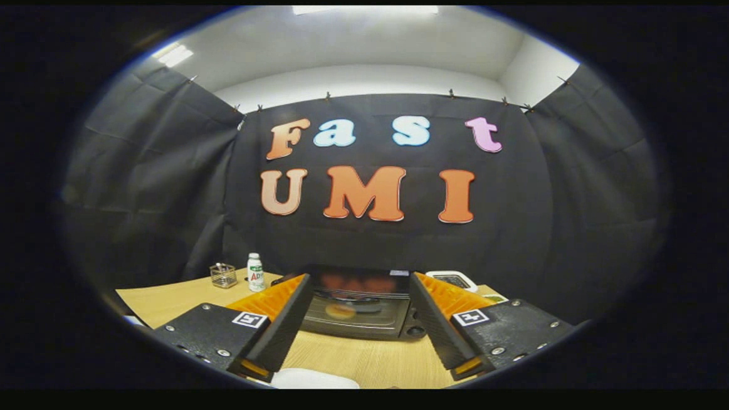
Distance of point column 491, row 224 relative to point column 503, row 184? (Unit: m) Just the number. 0.221
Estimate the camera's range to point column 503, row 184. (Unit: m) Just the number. 0.766
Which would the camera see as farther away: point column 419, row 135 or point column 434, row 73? point column 434, row 73
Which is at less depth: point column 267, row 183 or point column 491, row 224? point column 491, row 224
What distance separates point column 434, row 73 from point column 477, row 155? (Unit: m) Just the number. 1.474
